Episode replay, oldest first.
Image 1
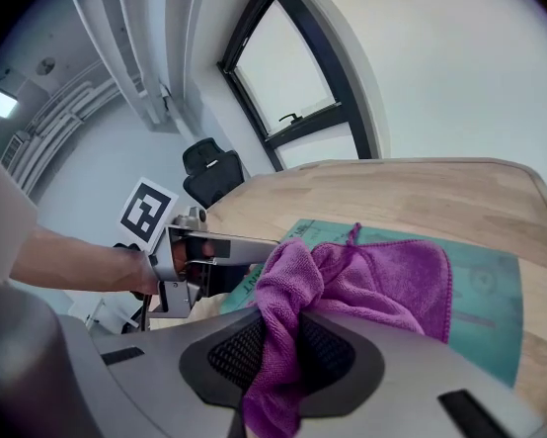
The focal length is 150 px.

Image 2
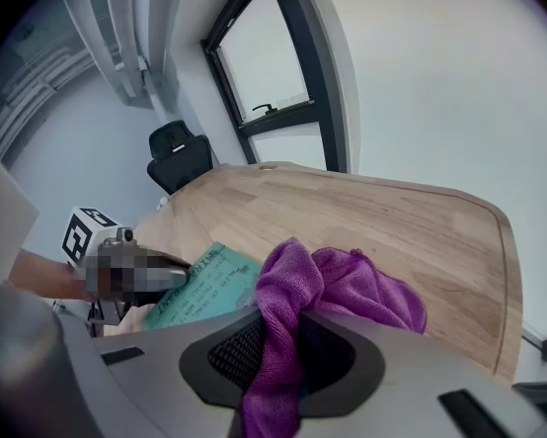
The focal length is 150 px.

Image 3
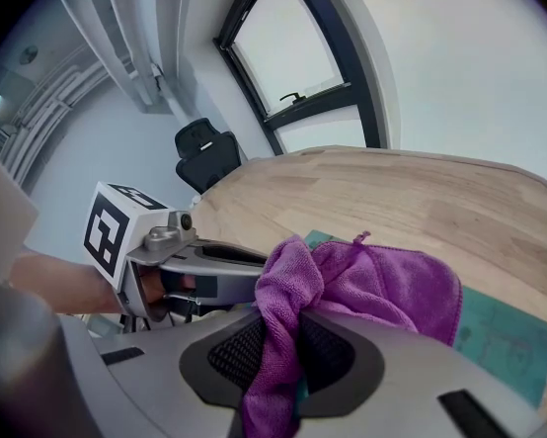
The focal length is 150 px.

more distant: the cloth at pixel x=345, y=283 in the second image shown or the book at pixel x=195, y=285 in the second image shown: The book
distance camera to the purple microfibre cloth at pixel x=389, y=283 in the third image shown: 98 mm
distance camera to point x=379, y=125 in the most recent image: 489 mm
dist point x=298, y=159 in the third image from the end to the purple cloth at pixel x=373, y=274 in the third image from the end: 1187 mm
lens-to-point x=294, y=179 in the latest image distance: 399 mm
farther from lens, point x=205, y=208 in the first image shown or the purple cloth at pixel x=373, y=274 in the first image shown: Point x=205, y=208 in the first image shown
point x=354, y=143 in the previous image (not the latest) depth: 612 mm
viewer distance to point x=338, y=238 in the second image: 192 mm
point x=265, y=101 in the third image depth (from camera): 1019 mm
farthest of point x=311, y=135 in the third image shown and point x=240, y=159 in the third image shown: Point x=240, y=159 in the third image shown
